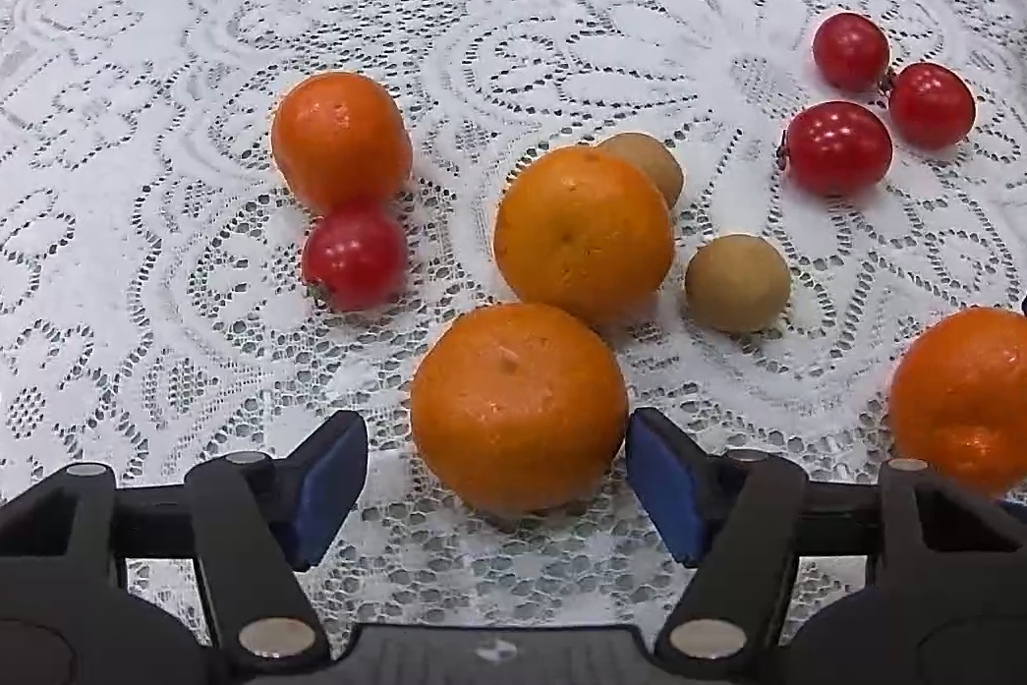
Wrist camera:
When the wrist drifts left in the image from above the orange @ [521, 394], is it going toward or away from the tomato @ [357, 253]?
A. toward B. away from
A.
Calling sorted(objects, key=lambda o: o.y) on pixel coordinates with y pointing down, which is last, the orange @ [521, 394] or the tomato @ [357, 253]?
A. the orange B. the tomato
A.
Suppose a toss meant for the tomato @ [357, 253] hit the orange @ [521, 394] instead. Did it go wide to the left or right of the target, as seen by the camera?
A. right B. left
A.
